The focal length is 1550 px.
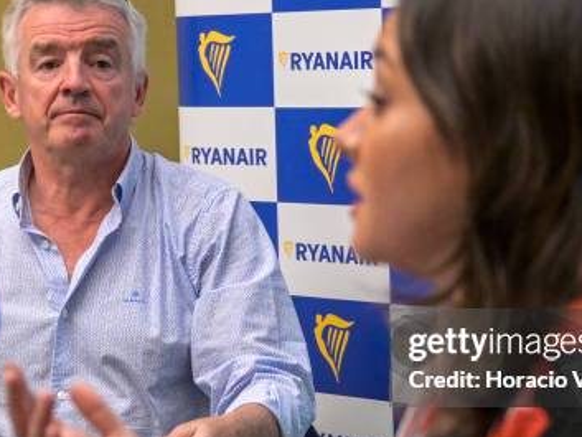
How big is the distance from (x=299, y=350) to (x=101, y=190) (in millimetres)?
548

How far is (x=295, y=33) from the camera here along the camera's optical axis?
3847mm

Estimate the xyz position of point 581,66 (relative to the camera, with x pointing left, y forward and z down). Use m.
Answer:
(-0.25, 1.36, -0.13)

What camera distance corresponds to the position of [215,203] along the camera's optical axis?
3.21 meters

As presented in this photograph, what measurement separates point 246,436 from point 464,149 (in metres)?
1.50

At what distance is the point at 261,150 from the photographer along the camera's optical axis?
13.0 feet

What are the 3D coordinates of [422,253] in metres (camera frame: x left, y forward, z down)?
(-0.13, 1.49, 0.03)

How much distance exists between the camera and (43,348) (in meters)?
3.11

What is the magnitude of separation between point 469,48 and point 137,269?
184 cm

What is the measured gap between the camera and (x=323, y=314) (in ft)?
12.7

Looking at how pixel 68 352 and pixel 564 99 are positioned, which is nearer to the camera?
pixel 564 99

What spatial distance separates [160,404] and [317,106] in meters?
1.04

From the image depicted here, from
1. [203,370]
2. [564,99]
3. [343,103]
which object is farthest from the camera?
[343,103]

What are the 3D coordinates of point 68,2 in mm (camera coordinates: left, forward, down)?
(478, 3332, -463)

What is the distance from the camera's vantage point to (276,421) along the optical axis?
2919mm

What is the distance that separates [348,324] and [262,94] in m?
0.63

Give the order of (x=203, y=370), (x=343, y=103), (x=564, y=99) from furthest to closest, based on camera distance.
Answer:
1. (x=343, y=103)
2. (x=203, y=370)
3. (x=564, y=99)

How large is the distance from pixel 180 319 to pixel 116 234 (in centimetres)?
24

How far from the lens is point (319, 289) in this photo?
3.87 meters

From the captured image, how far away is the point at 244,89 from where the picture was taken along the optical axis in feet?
13.1

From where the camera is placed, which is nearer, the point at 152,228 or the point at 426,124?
the point at 426,124

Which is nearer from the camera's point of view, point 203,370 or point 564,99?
point 564,99

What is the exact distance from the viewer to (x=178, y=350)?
10.1 ft
